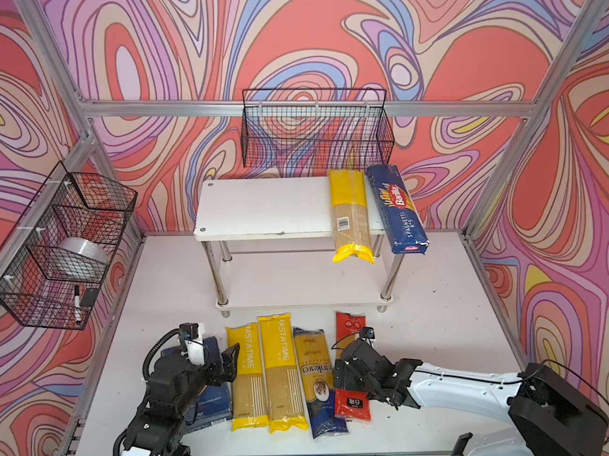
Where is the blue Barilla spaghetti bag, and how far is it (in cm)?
(405, 239), 68.8 cm
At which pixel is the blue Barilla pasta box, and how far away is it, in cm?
(213, 404), 78.9 cm
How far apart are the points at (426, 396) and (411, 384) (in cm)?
2.9
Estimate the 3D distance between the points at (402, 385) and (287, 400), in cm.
32.6
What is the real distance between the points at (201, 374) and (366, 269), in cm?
57.4
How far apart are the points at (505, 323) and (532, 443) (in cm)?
70.1
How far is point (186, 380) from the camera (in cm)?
63.3
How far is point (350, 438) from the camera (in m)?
0.810
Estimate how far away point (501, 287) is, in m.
1.113
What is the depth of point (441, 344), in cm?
98.0
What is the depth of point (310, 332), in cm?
96.3
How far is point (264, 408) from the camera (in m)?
0.834
